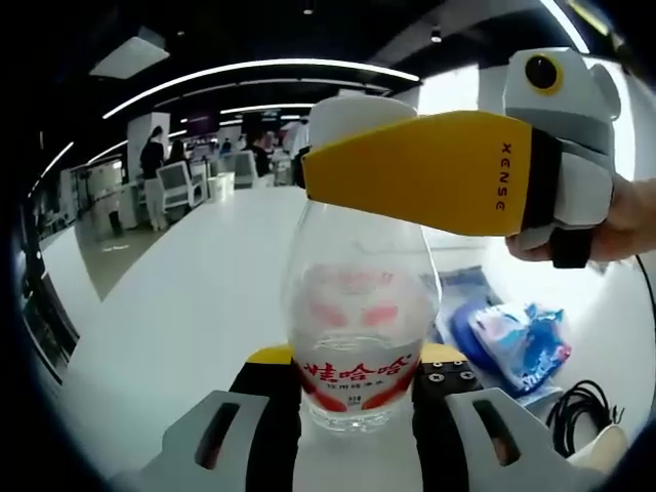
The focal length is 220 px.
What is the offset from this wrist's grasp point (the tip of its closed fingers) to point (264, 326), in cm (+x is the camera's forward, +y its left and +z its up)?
(7.5, 8.3, -2.4)

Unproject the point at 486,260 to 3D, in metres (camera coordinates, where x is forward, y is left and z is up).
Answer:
(0.357, -0.261, -0.015)

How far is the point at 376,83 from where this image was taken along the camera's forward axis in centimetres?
395.0

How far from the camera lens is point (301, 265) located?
7.6 centimetres

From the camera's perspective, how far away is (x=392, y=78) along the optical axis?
3.609 metres

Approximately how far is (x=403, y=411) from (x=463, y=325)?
105 mm

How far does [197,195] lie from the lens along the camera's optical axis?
207.0cm

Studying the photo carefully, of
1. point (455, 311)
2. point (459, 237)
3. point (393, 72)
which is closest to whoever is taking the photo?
point (455, 311)

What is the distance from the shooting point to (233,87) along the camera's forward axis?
3383 mm

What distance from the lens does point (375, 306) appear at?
0.069m

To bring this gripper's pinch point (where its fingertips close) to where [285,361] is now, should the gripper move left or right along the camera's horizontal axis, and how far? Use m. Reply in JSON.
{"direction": "left", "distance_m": 0.027}

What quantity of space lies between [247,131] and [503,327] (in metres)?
3.347

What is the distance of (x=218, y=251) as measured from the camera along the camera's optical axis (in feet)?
1.076

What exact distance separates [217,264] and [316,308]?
0.291 metres

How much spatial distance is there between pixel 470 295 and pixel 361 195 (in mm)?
250

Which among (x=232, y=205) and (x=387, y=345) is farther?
(x=232, y=205)

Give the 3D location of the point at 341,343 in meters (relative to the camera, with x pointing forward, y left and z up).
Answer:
(0.069, 0.003, -0.030)

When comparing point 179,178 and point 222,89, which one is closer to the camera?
point 179,178

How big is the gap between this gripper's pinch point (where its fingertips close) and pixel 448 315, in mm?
146

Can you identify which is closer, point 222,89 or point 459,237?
point 459,237

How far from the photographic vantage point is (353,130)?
0.061 m

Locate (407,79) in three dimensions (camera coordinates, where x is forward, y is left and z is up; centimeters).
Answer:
(335.3, -120.4, 361.3)

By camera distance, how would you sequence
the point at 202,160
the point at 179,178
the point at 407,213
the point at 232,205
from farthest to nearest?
the point at 202,160
the point at 179,178
the point at 232,205
the point at 407,213

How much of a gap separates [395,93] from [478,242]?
5.513 m

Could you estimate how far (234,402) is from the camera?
55 millimetres

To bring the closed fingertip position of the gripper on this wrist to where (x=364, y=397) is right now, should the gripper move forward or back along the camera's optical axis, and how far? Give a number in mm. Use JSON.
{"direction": "back", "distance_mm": 46}
